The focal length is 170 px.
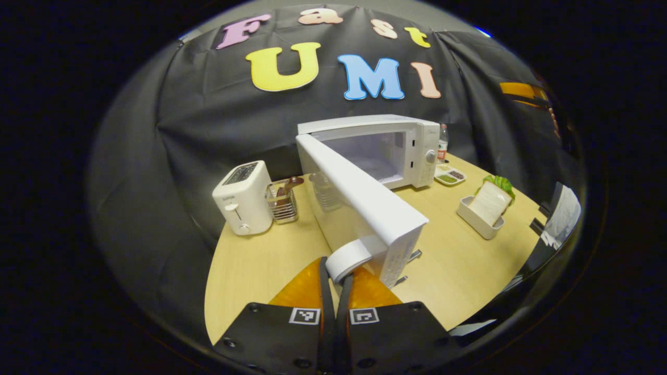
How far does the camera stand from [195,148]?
1.802 feet

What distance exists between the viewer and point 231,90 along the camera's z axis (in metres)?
0.495

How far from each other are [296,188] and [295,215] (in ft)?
0.702

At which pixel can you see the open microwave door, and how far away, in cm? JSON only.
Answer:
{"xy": [359, 198], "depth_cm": 12.4}

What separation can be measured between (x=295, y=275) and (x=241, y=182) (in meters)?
0.298

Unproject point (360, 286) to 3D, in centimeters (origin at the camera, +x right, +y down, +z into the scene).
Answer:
(1.8, 7.3, 9.4)

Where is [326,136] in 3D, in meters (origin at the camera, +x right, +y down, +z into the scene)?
(-0.017, -0.158, 0.407)

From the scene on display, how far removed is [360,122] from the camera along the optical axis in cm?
42.4

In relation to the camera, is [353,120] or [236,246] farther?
[353,120]

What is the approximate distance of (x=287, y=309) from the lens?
0.206ft

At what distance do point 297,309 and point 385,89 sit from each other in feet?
3.288

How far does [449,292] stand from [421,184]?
0.436 meters

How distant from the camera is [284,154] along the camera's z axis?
2.361ft

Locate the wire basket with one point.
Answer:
[282,203]

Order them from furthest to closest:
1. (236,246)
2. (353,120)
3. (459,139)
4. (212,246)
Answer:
(459,139), (212,246), (353,120), (236,246)

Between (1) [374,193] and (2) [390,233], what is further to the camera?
(1) [374,193]

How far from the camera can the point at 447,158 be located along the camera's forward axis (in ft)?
2.642

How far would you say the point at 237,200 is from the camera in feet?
1.222

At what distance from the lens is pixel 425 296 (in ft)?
0.733
